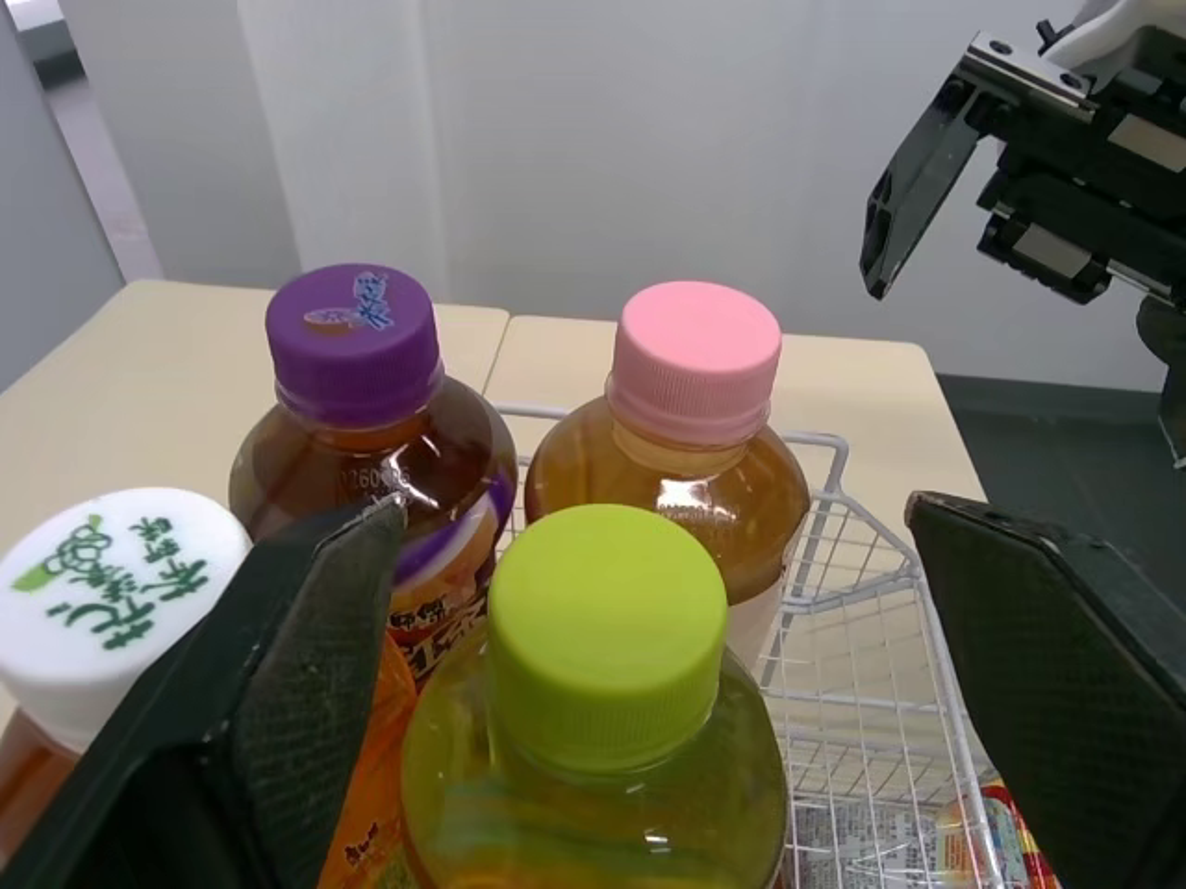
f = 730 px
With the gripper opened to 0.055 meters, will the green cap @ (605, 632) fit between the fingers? Yes
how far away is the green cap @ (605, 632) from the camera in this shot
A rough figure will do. Approximately 3 inches
